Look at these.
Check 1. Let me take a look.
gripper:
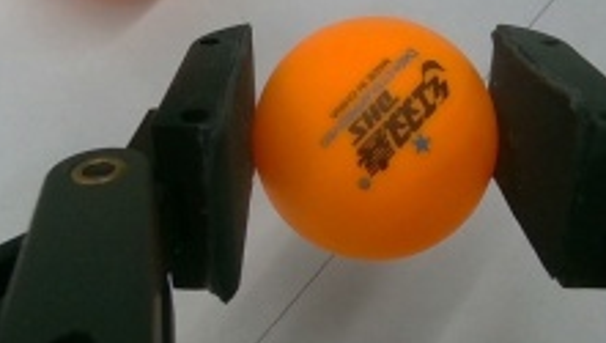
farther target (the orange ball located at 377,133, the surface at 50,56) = surface at 50,56
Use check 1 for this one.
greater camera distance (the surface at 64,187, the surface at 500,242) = surface at 500,242
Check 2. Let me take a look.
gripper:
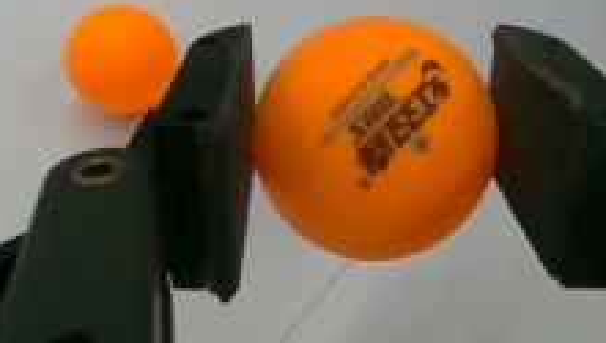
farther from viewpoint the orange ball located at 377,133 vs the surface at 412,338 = surface at 412,338
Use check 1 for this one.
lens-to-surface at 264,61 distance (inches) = 6.4
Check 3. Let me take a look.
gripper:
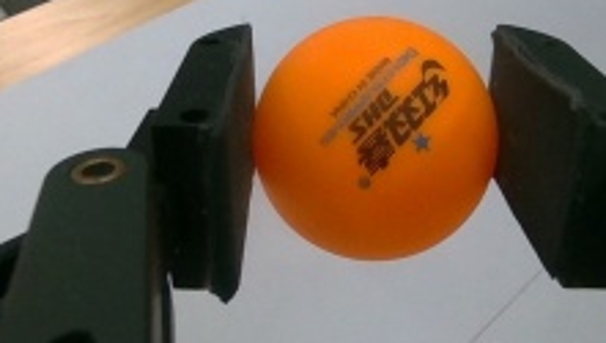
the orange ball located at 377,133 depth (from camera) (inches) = 3.9
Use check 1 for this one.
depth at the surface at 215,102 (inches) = 3.4
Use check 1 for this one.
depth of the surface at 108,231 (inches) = 2.7
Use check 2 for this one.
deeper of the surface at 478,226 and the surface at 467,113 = surface at 478,226
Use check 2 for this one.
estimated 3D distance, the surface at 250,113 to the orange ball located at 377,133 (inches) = 1.0
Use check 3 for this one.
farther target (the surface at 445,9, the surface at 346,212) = surface at 445,9
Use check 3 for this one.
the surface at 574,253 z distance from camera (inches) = 3.5
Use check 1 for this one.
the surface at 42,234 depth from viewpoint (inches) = 2.7
